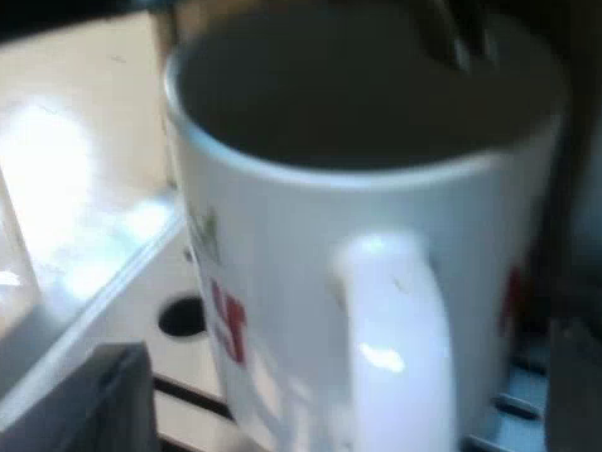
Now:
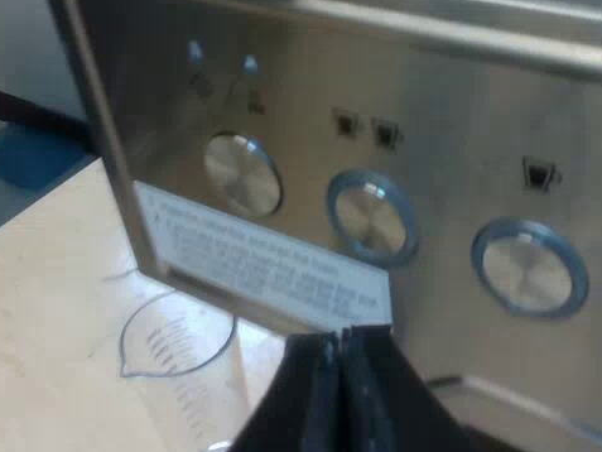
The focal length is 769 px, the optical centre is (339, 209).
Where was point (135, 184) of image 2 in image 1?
out of view
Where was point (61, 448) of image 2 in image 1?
out of view
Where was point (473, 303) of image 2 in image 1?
out of view
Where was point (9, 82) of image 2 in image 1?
out of view
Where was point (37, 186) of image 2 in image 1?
out of view
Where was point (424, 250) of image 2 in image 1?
out of view
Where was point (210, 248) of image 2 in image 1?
out of view
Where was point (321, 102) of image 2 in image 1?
out of view
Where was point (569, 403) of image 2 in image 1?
out of view
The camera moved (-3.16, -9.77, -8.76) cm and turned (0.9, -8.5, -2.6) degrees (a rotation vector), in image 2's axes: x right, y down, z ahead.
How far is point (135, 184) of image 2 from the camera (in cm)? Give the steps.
In image 1: out of view, so can't triangulate
Estimated depth ≈ 18.1 cm
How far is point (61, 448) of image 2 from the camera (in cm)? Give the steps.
In image 1: out of view, so can't triangulate
Estimated depth ≈ 43.1 cm
